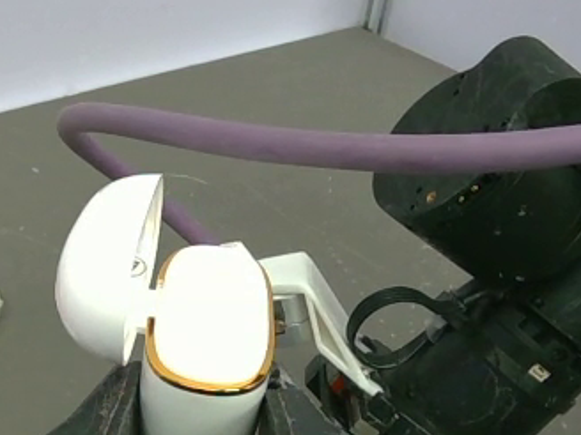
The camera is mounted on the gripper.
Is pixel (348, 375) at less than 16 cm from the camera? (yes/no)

No

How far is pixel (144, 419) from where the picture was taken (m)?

0.117 m

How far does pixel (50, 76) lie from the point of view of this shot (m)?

0.743 m

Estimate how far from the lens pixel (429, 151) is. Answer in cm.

13.9 cm

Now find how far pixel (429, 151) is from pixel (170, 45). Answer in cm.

74.6 cm

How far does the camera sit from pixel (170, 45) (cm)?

83.9 cm

